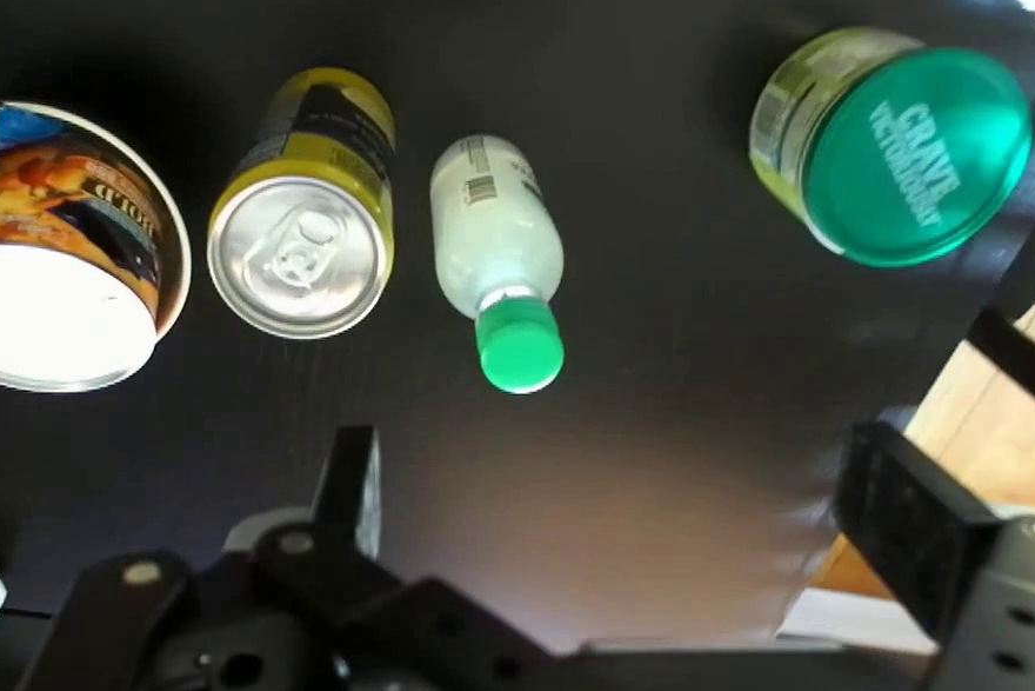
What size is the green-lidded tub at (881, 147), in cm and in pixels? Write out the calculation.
Physical size ~ 8.6 cm
Opposite edges: (861, 263), (913, 39)
Size in pixels = sqrt((913 - 861)**2 + (263 - 39)**2) = 230 px
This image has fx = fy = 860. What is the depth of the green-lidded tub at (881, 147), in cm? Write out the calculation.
Distance = focal length * physical size / size in pixels = 860 * 8.6 / 230 = 32.2 cm
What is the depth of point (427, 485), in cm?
50.1
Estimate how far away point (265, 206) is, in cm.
26.1
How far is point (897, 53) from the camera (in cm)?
32.2
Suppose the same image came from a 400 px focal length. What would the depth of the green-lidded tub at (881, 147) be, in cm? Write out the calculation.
Distance = focal length * physical size / size in pixels = 400 * 8.6 / 230 = 15.0 cm
